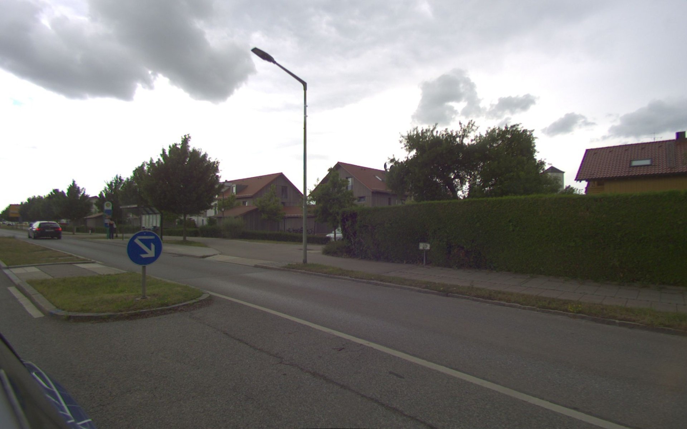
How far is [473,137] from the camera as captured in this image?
704 inches

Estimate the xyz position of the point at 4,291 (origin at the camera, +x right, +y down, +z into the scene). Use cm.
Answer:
(-708, 162, 757)

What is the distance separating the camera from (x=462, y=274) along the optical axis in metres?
10.4

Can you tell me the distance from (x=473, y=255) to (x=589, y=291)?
3.14m

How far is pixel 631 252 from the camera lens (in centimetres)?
790

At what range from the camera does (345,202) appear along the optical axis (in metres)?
23.7

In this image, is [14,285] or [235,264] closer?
[14,285]

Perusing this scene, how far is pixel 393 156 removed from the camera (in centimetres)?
1986

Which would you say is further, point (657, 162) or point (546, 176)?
point (657, 162)

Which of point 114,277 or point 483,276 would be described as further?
point 483,276

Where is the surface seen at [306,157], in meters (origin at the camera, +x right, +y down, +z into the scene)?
(-1.09, -1.86, 12.18)

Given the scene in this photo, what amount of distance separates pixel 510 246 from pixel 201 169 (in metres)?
19.6

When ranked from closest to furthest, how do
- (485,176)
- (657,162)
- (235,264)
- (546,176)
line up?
1. (235,264)
2. (485,176)
3. (546,176)
4. (657,162)

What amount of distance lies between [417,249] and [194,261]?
922 centimetres

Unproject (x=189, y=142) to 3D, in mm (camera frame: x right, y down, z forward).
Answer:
(-10091, -4672, 24249)

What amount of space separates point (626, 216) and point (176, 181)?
21.9m

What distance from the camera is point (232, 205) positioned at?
39.8 m

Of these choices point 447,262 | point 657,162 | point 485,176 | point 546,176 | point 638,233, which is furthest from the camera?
point 657,162

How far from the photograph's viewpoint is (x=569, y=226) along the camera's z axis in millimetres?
8585

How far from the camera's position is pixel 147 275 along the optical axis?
1058 cm

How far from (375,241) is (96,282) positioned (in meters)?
8.30

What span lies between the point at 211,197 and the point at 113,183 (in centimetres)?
1944

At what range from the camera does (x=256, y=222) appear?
120ft
